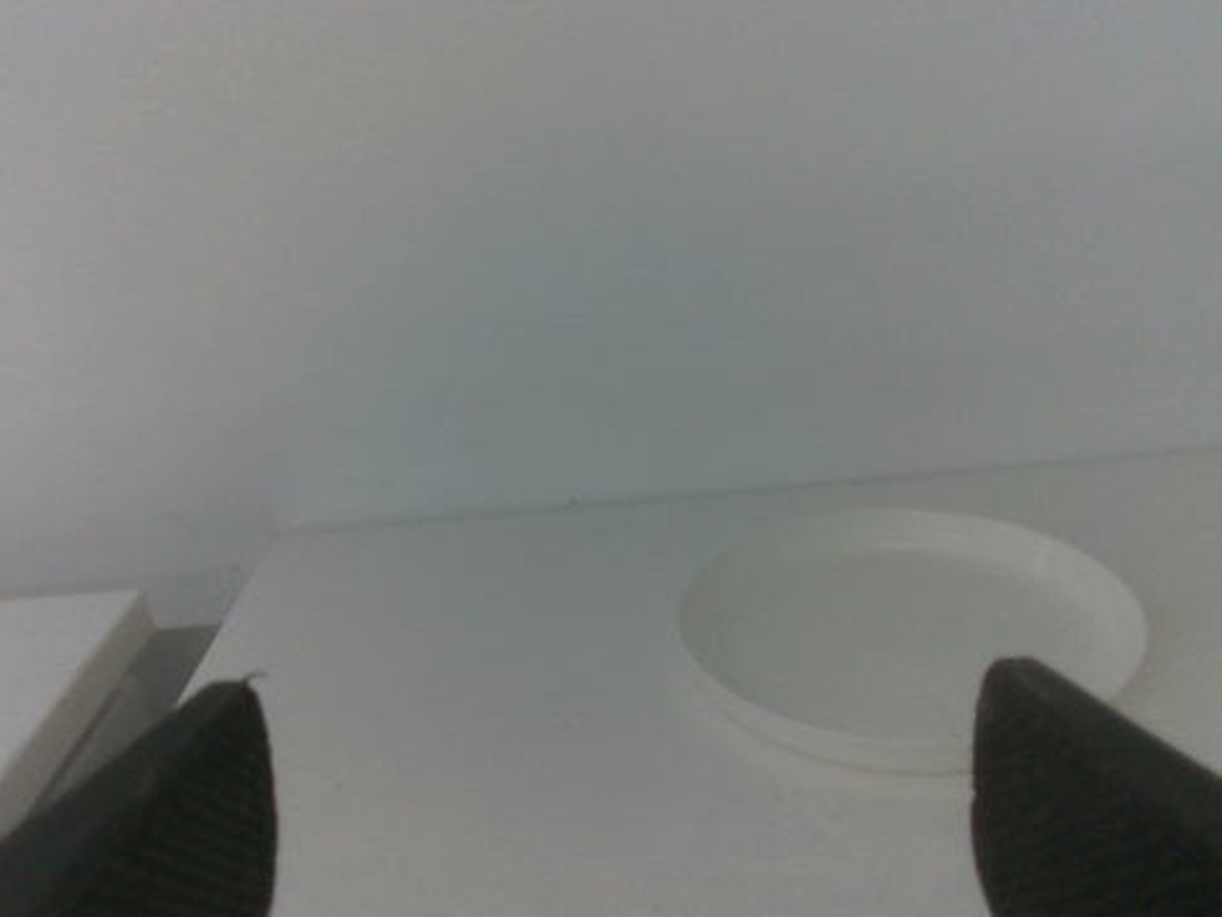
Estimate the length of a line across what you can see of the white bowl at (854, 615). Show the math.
Actual size: about 18.1 cm
Edge pixels: (683, 640), (1144, 640)
Size in the image = 1144 - 683 = 461 px
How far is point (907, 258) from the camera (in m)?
0.603
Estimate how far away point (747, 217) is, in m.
0.595
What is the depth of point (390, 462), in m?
0.647
